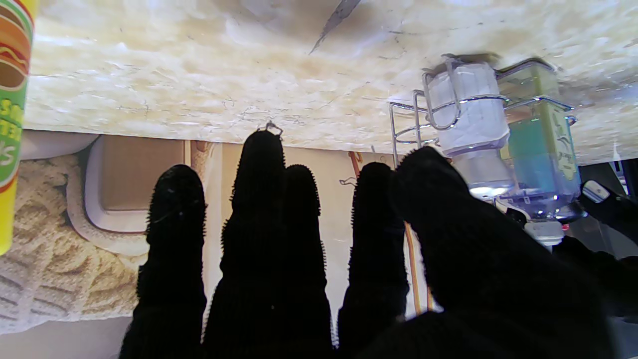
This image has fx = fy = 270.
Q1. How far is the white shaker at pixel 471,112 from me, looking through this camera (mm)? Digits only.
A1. 176

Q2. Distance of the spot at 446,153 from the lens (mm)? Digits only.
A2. 193

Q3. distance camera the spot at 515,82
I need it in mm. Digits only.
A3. 200

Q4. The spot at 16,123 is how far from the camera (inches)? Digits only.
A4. 3.9

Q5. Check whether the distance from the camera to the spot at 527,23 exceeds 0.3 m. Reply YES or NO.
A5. NO

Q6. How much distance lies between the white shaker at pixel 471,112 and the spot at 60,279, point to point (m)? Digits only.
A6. 0.377

